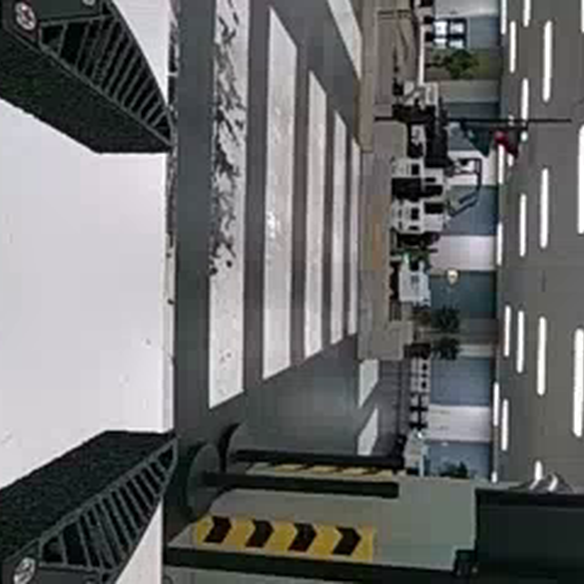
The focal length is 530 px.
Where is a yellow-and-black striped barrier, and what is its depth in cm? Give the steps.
Position in the image: (227, 534)
Edges: (195, 531), (372, 546)
Size in the image = √((372 − 195)² + (546 − 531)²) = 178 px
Real size ≈ 76.2 cm
Depth = focal length × real size / size in the image = 530 × 76.2 / 178 = 226.9 cm
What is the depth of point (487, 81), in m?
12.224
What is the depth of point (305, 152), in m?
3.978
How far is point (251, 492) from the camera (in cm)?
250.1
